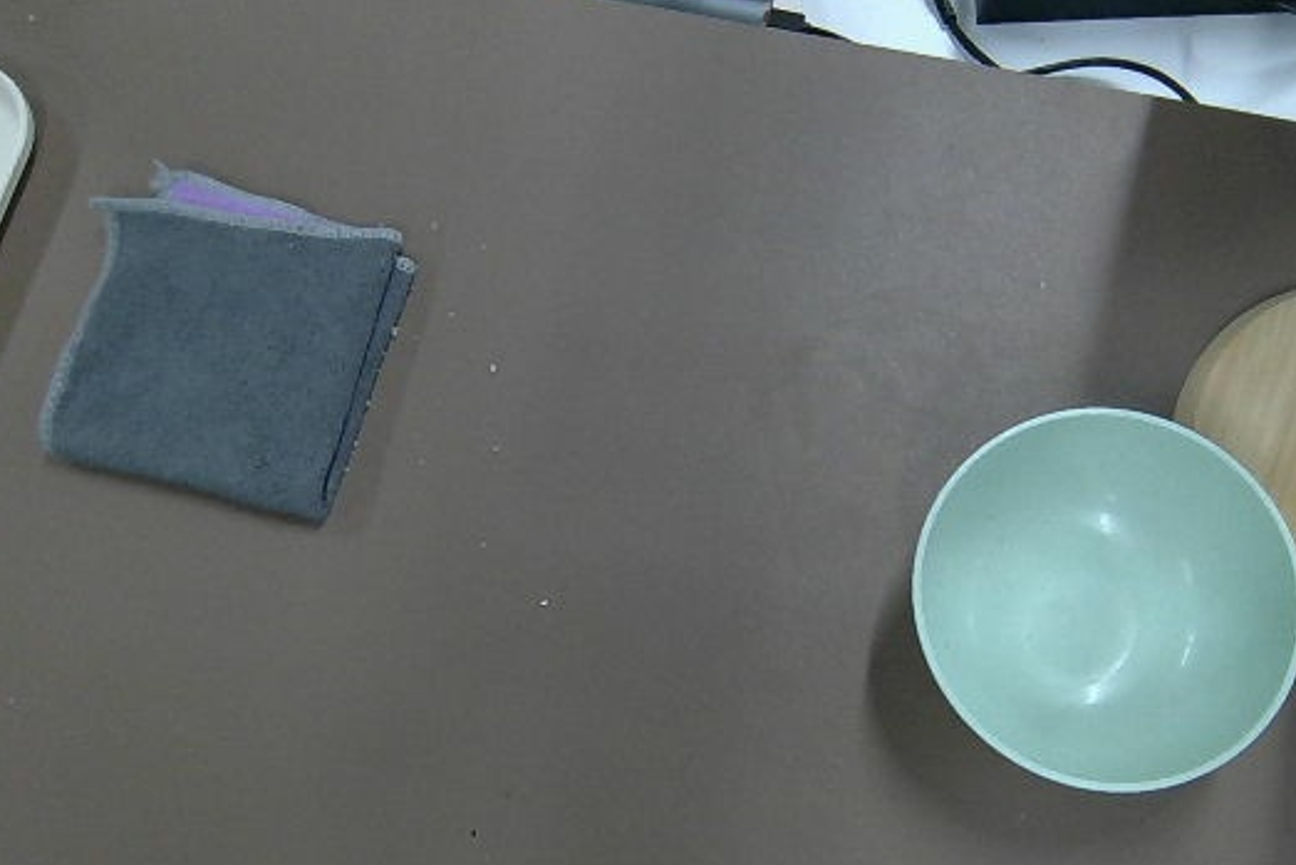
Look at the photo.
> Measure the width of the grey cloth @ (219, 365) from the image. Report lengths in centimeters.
12.6
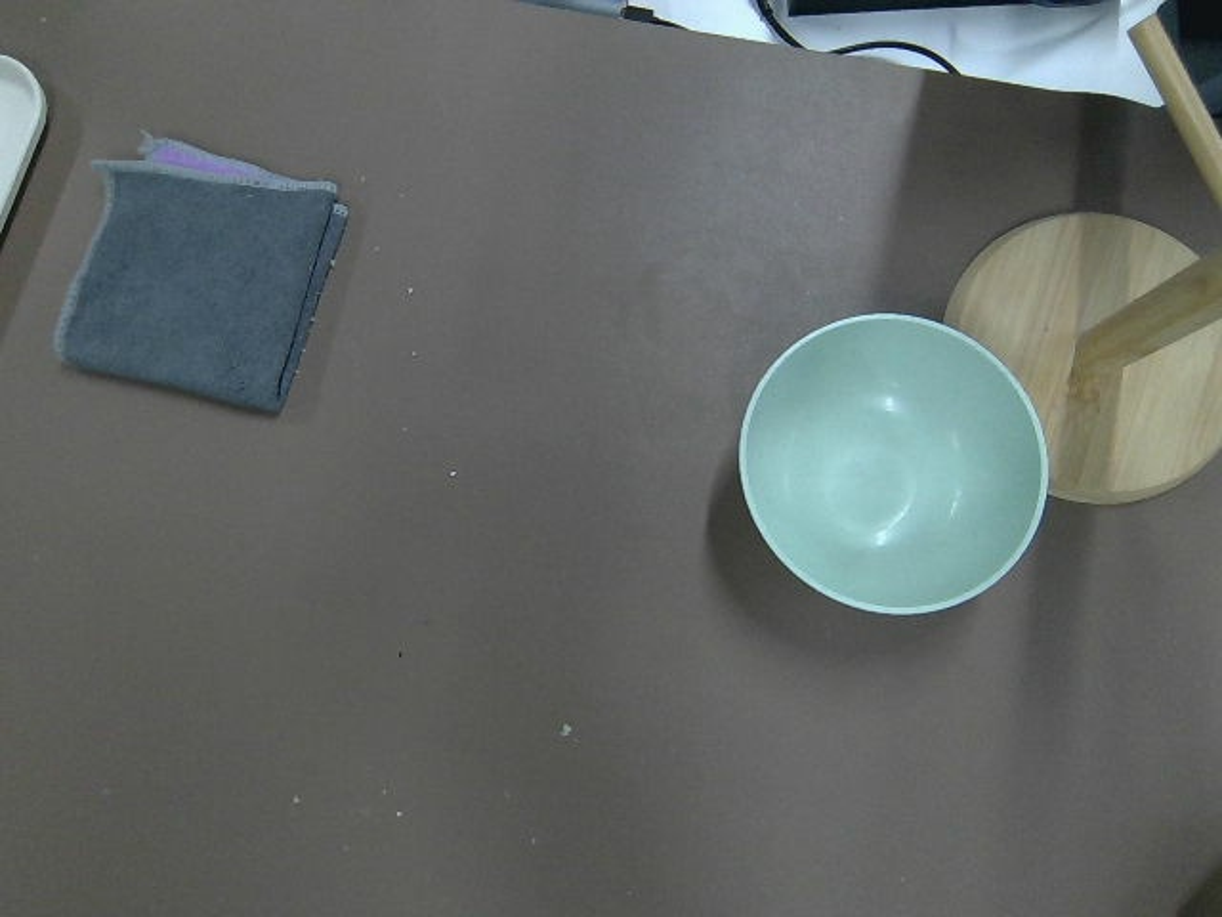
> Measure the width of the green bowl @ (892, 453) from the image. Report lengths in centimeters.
13.3
